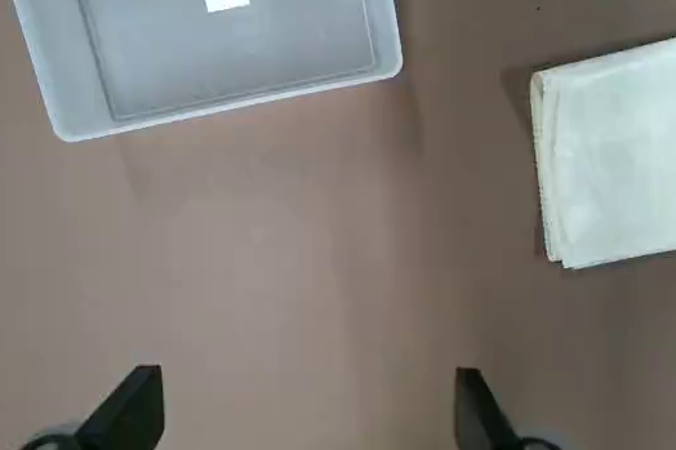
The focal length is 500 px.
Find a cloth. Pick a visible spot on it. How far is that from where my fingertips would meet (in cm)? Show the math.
Where the fingertips would meet: at (312, 375), depth ~ 15.6 cm
Cloth: at (641, 129), depth ~ 55.1 cm
Forward = object depth - fingertip depth = 55.1 - 15.6 = 39.5 cm
Right of the fingertips ~ 34.5 cm
Down from the fingertips ~ -14.4 cm
Total distance = sqrt(forward**2 + right**2 + down**2) = sqrt(39.5**2 + 34.5**2 + (-14.4)**2) = 54.4 cm
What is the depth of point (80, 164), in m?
0.559
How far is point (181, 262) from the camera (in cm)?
58.5
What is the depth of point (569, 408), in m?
0.637
